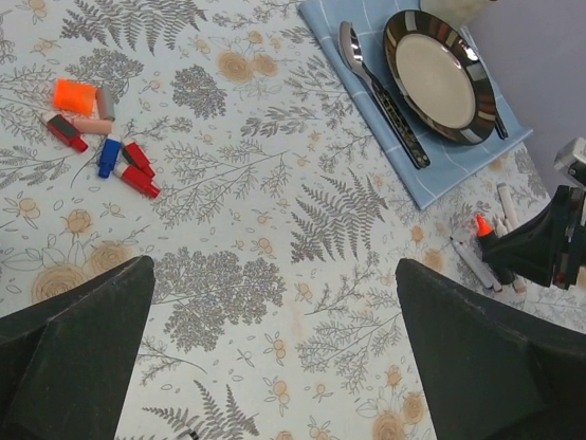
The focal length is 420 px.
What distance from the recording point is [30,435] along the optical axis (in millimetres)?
75

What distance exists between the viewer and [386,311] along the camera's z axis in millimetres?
452

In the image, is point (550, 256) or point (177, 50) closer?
point (177, 50)

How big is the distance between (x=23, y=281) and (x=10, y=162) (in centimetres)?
9.5

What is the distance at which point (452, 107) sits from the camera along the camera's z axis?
0.62 meters

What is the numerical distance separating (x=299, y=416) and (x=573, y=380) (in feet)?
1.12

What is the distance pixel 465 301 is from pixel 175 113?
0.36 m

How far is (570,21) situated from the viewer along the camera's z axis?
2.169 feet

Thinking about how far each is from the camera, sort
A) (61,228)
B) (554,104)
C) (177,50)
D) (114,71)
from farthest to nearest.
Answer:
(554,104) > (177,50) > (114,71) > (61,228)

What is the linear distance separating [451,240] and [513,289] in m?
0.12

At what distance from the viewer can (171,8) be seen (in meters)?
0.43

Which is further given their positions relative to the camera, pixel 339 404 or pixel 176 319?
pixel 339 404

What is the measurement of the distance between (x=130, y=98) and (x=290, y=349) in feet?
0.90

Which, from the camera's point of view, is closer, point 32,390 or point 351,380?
point 32,390

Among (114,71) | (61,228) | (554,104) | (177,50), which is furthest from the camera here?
(554,104)

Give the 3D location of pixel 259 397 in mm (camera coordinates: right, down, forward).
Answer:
(-29, 151, 354)

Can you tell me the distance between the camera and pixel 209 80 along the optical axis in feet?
1.41

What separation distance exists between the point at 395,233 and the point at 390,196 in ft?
0.15

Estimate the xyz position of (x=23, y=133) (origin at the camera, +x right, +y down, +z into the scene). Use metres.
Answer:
(-0.217, -0.069, 0.323)

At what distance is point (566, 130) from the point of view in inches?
27.46

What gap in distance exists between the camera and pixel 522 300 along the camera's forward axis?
575 millimetres

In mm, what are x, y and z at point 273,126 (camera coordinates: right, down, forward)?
(-22, -102, 453)

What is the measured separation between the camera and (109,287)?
0.11 m
